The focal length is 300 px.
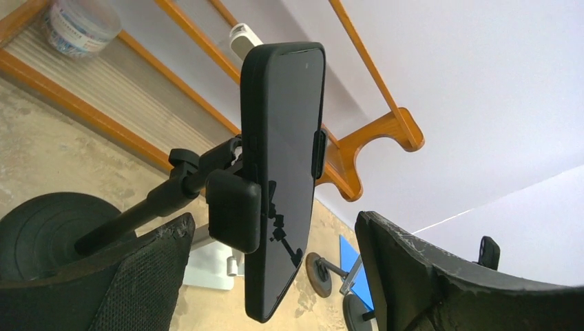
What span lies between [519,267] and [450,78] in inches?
24.86

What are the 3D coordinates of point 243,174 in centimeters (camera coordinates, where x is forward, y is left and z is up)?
(12.5, 2.2, -0.2)

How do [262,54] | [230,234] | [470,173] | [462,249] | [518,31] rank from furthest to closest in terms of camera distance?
1. [462,249]
2. [470,173]
3. [518,31]
4. [230,234]
5. [262,54]

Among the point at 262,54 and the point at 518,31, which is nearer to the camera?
the point at 262,54

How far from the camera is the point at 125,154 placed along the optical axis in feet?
1.151

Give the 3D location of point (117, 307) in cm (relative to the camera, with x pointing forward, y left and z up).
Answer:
(7.5, 4.6, -3.5)

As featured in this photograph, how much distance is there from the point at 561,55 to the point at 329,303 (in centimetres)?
68.3

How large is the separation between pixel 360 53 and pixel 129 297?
1.234ft

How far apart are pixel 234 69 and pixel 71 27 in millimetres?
171

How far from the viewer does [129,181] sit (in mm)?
338

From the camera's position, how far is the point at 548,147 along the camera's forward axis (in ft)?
2.638

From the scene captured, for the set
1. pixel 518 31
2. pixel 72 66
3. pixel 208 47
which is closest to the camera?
pixel 208 47

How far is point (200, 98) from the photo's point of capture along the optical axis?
52.0 centimetres

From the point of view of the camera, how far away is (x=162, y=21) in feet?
1.426

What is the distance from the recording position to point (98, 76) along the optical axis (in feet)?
1.200

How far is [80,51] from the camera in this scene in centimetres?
32.7

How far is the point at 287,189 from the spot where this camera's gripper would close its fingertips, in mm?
15

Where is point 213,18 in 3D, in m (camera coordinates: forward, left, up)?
(0.385, 0.109, 0.195)

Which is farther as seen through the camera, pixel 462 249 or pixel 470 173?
pixel 462 249

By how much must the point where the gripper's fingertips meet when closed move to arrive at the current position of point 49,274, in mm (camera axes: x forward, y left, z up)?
(73, 179, -55)

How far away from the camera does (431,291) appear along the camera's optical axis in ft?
0.263

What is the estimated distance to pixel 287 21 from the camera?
0.473 m

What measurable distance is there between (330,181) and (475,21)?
1.242 feet

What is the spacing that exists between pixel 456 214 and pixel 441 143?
1.347ft

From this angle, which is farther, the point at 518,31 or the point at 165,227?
the point at 518,31

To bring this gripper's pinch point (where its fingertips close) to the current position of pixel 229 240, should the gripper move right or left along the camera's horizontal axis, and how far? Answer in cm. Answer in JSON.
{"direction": "left", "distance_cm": 2.2}

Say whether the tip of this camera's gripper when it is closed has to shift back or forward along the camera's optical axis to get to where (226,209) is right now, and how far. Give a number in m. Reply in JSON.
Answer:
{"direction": "back", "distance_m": 0.024}
